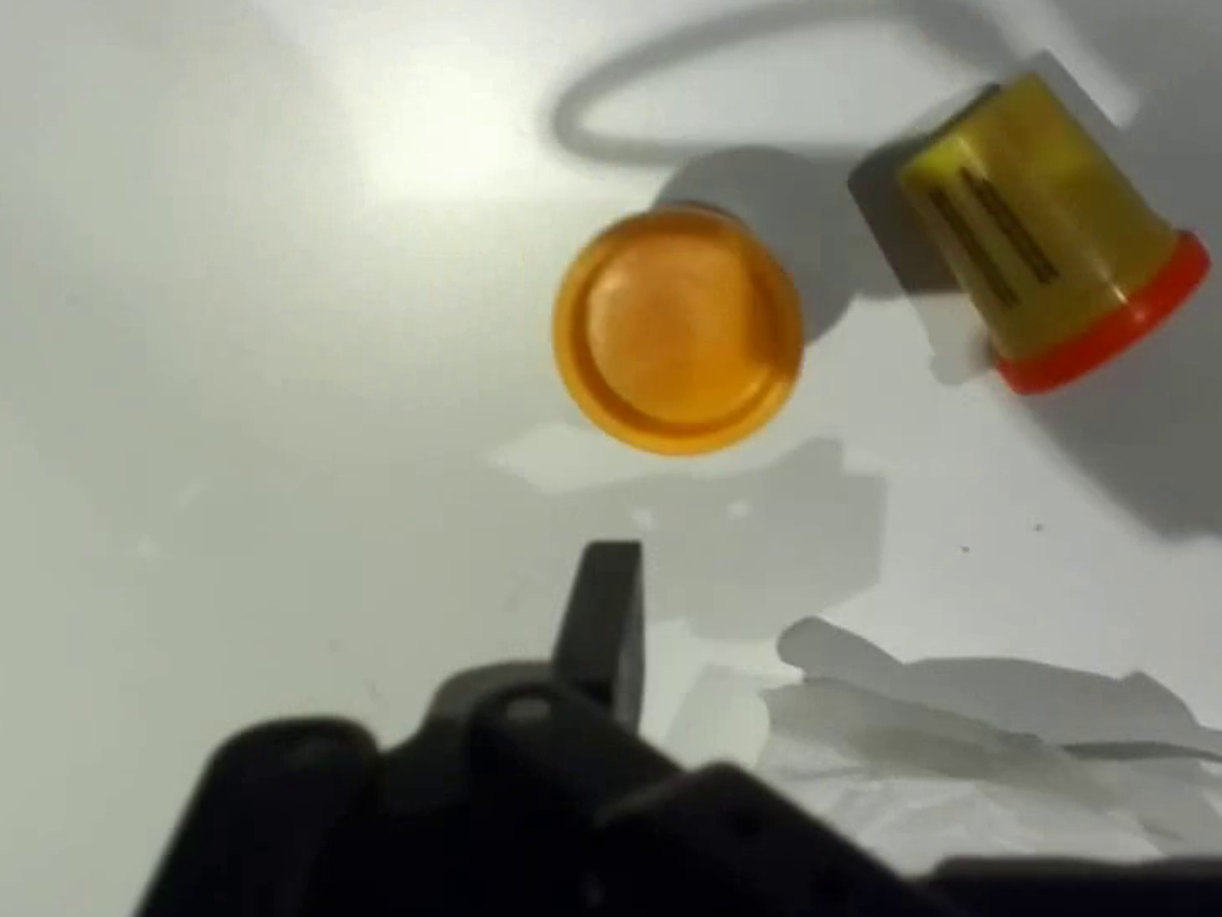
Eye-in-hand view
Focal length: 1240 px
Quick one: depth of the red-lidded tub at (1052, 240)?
About 252 mm
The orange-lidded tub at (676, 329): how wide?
About 50 mm
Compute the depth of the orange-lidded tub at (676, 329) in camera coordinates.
About 248 mm
